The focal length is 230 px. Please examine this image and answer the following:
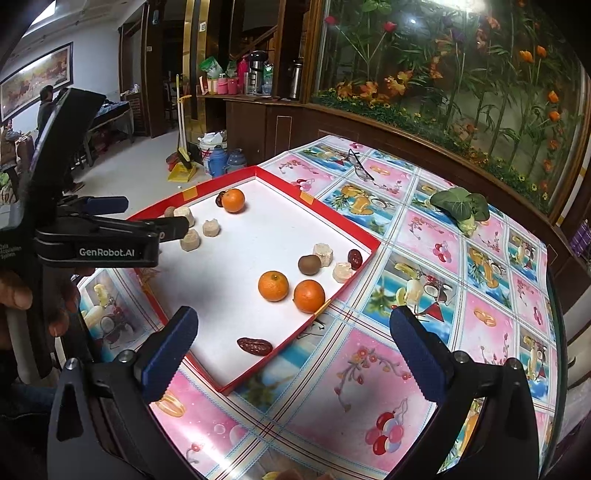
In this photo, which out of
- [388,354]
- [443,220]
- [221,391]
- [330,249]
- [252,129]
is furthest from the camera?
[252,129]

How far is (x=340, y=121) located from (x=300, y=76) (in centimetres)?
44.3

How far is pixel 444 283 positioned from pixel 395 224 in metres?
0.134

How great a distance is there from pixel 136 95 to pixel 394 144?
11.624ft

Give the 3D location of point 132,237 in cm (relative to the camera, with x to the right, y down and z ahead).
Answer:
(-9.1, -0.3, 10.5)

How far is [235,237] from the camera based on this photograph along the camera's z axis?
28.5 centimetres

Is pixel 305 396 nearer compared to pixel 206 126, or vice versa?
pixel 305 396

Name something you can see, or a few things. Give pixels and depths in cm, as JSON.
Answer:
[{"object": "wrinkled date", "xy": [254, 345], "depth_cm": 18.3}, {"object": "leafy vegetable", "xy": [458, 207], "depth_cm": 36.7}]

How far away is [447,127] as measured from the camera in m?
0.902

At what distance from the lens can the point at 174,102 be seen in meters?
2.662

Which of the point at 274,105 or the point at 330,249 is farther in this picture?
the point at 274,105

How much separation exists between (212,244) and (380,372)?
23.9cm

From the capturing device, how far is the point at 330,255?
0.864 feet

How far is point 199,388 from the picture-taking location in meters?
0.156

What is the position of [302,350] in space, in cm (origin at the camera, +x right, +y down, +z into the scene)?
(0.9, 10.1, 19.8)

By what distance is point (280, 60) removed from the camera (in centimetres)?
112.9

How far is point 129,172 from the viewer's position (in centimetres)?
188.5

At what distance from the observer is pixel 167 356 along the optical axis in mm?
69
